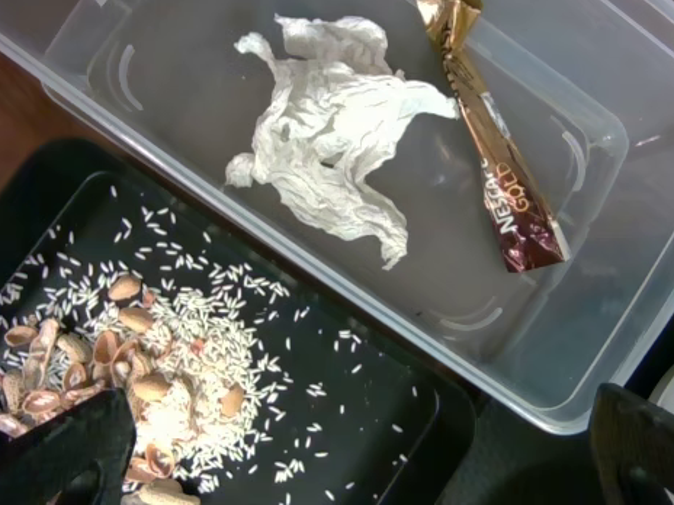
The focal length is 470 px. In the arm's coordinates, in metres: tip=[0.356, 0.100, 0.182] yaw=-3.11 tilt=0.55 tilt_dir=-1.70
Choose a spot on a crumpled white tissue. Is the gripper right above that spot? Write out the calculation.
Crumpled white tissue: pixel (329, 144)
Going straight down, the gripper lands at: (331, 329)
Gap right in the image: about -0.006 m
Gap up in the image: about 0.100 m
Image right, in the arm's axes = (cos(yaw), sin(yaw)) = (cos(-3.11), sin(-3.11)) = (-1.000, -0.032)
Image up, in the arm's axes = (-sin(yaw), cos(yaw)) = (0.032, -1.000)
Move = gap right * image right + gap up * image up = -0.006 * (-1.000, -0.032) + 0.100 * (0.032, -1.000) = (0.009, -0.100) m
New position = tip + move = (0.356, 0.100) + (0.009, -0.100) = (0.365, 0.000) m
Length of the move = sqrt(0.009^2 + (-0.100)^2) = 0.100 m
Lined up (within 0.02 m)? 0.100 >= 0.02, so no
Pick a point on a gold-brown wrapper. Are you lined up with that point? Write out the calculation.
Gold-brown wrapper: pixel (488, 128)
Going straight down, the gripper lands at: (331, 329)
Gap right in the image: about 0.087 m
Gap up in the image: about 0.117 m
Image right, in the arm's axes = (cos(yaw), sin(yaw)) = (cos(-3.11), sin(-3.11)) = (-1.000, -0.032)
Image up, in the arm's axes = (-sin(yaw), cos(yaw)) = (0.032, -1.000)
Move = gap right * image right + gap up * image up = 0.087 * (-1.000, -0.032) + 0.117 * (0.032, -1.000) = (-0.083, -0.120) m
New position = tip + move = (0.356, 0.100) + (-0.083, -0.120) = (0.273, -0.020) m
Length of the move = sqrt((-0.083)^2 + (-0.120)^2) = 0.146 m
Lined up (within 0.02 m)? 0.146 >= 0.02, so no
